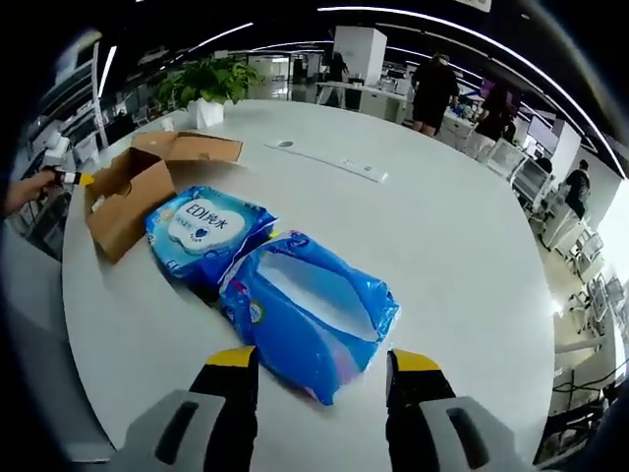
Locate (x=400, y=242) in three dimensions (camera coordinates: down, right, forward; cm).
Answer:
(-1.5, 10.4, 26.3)

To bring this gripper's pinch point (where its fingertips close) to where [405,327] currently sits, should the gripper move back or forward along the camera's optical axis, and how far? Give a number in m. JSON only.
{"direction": "forward", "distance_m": 0.058}

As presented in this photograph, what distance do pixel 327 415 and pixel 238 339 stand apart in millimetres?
102

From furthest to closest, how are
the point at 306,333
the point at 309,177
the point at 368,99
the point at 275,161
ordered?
the point at 368,99 → the point at 275,161 → the point at 309,177 → the point at 306,333

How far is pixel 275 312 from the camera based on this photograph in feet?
0.451

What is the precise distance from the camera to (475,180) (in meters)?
0.477

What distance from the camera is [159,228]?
19.8cm

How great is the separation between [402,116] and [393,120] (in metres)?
0.366

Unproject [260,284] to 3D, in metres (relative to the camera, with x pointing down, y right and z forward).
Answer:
(0.023, -0.045, 0.149)

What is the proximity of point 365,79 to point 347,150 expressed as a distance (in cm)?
522.1

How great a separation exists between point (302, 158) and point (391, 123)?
630 millimetres

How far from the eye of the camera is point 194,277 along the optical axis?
17.2 centimetres

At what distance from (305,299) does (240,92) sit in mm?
736

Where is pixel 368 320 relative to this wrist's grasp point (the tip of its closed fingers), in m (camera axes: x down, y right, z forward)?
(-0.011, 0.019, 0.005)

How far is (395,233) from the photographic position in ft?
0.898

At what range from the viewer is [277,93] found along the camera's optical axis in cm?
423.8

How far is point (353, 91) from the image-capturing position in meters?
3.447

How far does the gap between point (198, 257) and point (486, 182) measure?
772mm

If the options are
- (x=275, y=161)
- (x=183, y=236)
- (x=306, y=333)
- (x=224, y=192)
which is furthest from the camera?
(x=275, y=161)

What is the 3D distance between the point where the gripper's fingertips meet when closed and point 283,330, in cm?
3.8

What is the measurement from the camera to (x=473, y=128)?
67.49 inches

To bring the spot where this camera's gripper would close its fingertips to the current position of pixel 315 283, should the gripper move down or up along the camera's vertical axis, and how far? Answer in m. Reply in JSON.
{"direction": "up", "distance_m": 0.034}

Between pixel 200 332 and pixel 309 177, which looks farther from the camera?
pixel 309 177

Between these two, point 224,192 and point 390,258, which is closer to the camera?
point 390,258

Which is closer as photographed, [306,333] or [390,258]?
[306,333]

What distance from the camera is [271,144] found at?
0.451 m

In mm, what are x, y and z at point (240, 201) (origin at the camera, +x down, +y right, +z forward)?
(-63, -99, 233)
